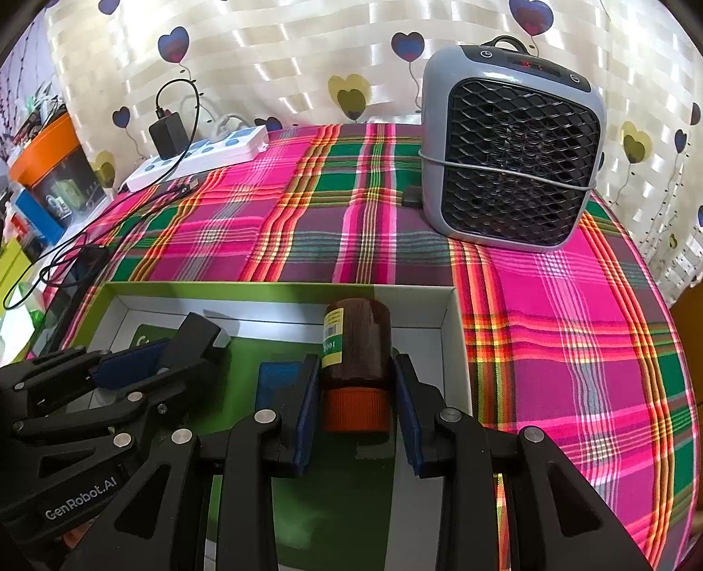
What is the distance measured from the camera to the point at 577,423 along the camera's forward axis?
9.7cm

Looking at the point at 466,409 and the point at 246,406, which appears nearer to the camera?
the point at 466,409

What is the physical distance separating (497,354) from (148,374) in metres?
0.192

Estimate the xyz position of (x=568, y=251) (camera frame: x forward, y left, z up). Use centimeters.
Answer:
(17.4, -17.2, 2.9)

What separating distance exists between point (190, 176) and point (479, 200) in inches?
14.23

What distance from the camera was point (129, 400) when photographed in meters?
0.075

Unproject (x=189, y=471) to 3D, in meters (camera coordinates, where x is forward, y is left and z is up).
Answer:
(0.051, 0.042, -0.047)

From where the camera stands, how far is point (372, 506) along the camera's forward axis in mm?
92

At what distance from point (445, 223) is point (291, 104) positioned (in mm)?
329

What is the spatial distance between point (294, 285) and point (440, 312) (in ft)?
0.233

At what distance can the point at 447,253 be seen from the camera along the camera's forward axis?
17.6 cm

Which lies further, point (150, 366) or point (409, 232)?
point (409, 232)

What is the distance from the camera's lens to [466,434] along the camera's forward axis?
0.066 metres

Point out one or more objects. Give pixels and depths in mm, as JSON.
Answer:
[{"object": "orange cap", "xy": [357, 411], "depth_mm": 97}, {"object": "grey fan heater", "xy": [512, 155], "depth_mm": 123}]

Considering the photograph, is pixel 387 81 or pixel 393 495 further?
pixel 387 81

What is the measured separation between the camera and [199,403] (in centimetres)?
12.7

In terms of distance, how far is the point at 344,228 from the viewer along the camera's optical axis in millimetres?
203

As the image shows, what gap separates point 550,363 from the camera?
122 millimetres
